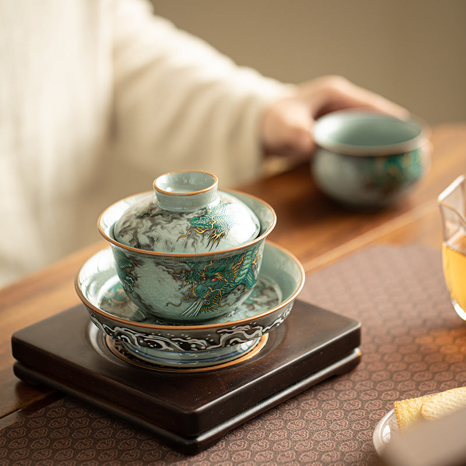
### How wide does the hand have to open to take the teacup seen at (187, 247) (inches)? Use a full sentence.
A gripper closing on the teacup seen at (187, 247) needs an opening of about 3 in.

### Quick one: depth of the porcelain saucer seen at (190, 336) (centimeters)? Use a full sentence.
The porcelain saucer seen at (190, 336) appears at a camera distance of 52 cm.

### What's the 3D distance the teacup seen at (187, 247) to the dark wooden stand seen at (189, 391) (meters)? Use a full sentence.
The straight-line distance between the teacup seen at (187, 247) and the dark wooden stand seen at (189, 391) is 0.08 m.

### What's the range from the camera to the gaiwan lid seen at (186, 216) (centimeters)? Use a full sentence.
The camera is separated from the gaiwan lid seen at (186, 216) by 53 cm.

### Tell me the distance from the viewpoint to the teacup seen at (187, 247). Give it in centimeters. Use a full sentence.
The teacup seen at (187, 247) appears at a camera distance of 52 cm.

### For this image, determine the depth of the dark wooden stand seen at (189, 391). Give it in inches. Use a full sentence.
The dark wooden stand seen at (189, 391) sits 21 in from the camera.

